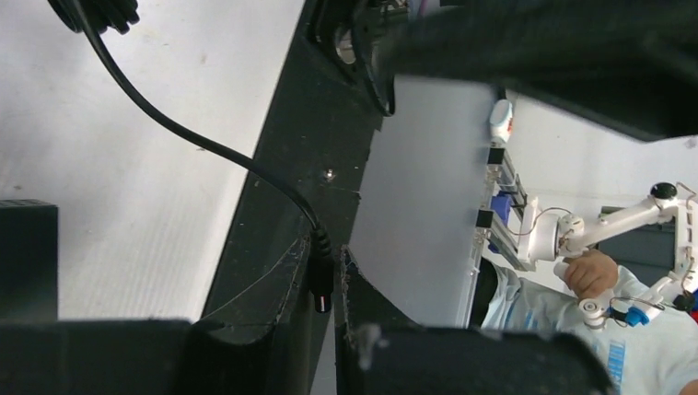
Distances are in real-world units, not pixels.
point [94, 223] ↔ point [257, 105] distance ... 12.2 cm
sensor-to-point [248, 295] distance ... 9.2 cm
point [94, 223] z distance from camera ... 18.2 cm
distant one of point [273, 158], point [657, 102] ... point [273, 158]
